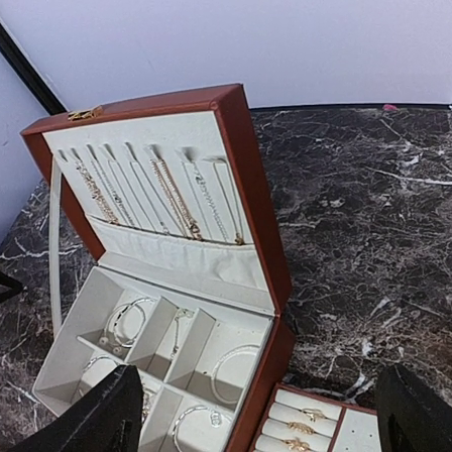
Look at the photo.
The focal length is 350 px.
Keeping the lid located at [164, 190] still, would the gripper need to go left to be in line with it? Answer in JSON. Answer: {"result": true}
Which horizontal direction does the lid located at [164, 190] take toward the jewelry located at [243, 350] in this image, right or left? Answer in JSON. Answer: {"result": "right"}
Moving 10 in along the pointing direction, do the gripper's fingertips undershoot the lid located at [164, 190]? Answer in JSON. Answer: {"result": false}
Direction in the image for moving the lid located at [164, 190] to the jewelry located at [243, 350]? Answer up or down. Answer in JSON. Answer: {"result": "down"}
